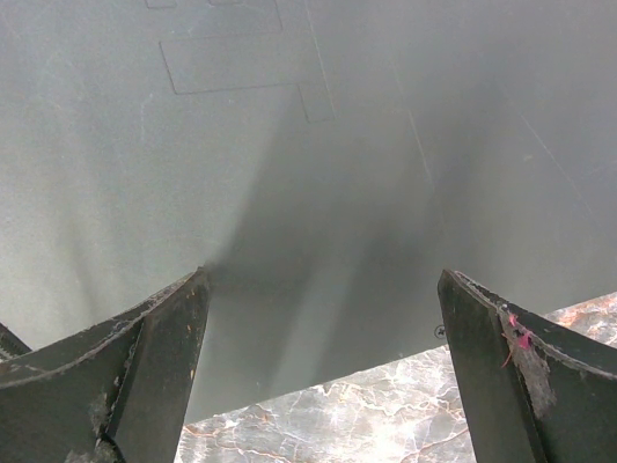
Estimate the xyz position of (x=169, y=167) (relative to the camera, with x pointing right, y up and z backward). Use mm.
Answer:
(-45, 21, -149)

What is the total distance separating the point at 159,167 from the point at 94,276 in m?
0.042

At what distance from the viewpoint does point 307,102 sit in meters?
0.148

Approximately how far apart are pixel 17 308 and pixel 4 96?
68 millimetres

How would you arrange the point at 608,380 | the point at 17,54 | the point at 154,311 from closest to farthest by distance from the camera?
the point at 608,380
the point at 154,311
the point at 17,54

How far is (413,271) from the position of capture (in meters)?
0.162

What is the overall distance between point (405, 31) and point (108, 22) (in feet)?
0.308

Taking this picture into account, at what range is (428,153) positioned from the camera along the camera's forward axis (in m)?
0.155

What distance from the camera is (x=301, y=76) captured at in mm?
147

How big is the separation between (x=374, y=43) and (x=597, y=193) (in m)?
0.099

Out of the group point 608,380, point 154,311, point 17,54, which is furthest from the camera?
point 17,54

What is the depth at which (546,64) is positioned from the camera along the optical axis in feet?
0.499

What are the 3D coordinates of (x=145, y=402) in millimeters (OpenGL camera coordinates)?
(-36, -38, -102)

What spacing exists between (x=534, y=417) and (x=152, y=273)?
4.75 inches

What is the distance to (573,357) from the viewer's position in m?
0.077

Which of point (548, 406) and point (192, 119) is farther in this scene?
point (192, 119)

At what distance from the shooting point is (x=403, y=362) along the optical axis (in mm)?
216

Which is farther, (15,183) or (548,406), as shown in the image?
(15,183)

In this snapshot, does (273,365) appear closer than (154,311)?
No

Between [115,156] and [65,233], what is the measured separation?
0.030m

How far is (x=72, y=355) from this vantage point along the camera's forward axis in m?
0.085

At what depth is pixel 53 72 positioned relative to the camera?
0.461 feet

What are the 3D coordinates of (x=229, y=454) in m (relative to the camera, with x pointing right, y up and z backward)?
(-0.037, -0.106, -0.218)
